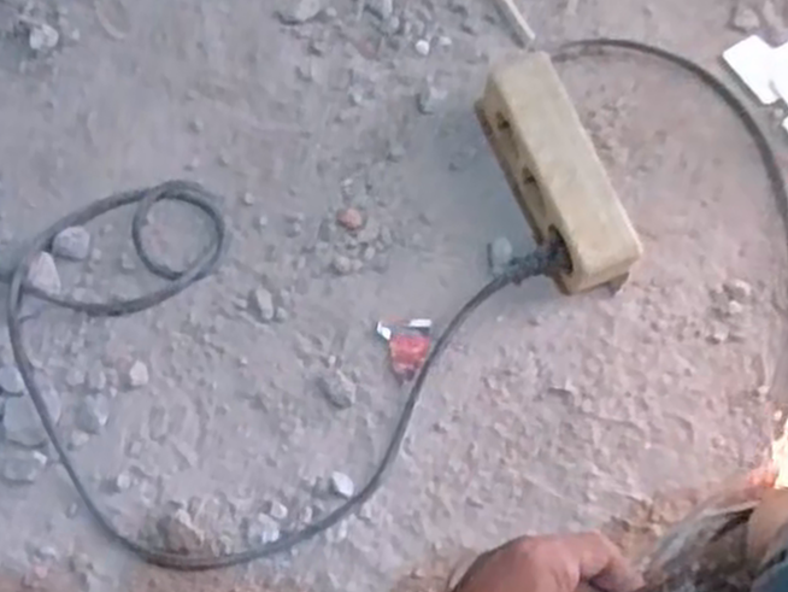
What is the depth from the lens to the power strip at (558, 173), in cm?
65.4
